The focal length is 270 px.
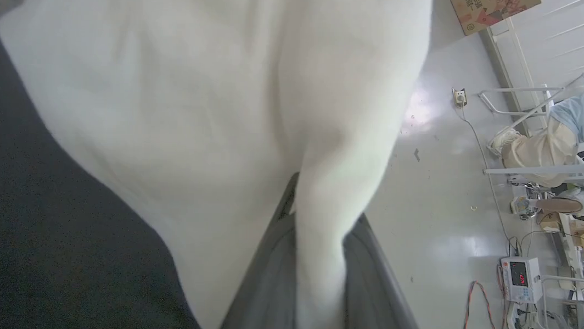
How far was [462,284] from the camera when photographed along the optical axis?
1.233 meters

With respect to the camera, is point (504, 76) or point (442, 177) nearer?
point (442, 177)

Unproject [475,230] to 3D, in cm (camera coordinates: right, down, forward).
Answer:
(102.5, 36.9, 143.9)

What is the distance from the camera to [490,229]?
1573 mm

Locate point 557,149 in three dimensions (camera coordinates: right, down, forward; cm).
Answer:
(171.6, -9.3, 158.2)

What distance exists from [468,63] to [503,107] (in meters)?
0.746

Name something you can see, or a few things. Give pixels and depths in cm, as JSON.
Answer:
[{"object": "red-digit meter", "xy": [520, 273], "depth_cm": 141.8}, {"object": "polished floor", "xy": [441, 222], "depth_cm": 122.0}]

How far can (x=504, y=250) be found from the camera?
1.664 metres

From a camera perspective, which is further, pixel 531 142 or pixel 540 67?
pixel 540 67

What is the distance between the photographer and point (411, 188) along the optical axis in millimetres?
1119

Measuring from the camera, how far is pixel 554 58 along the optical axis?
2230 millimetres

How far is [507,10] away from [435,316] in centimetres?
214.9

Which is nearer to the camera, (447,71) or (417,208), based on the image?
(417,208)

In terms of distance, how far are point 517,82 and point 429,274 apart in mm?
2548

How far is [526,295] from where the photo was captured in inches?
54.27

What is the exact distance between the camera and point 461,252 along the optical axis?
1.290 m

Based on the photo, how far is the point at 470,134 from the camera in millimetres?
1691

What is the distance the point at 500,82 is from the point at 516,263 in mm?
1917
